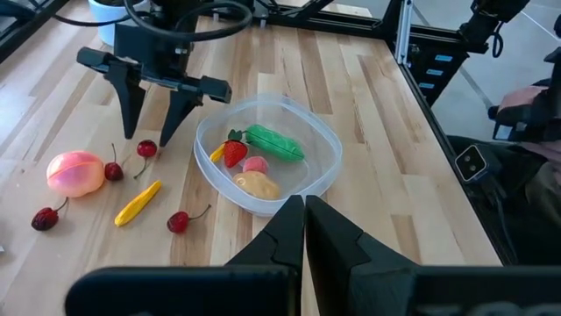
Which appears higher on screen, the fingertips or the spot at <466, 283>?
the fingertips
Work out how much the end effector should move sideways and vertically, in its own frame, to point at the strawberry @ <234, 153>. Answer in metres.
left: 0.076 m, down: 0.065 m
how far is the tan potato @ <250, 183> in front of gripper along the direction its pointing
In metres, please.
0.222 m
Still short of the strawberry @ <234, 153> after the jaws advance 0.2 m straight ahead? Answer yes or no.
yes
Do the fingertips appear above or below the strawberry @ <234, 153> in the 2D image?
below
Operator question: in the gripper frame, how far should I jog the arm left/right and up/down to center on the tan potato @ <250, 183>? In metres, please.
left: 0.051 m, down: 0.090 m
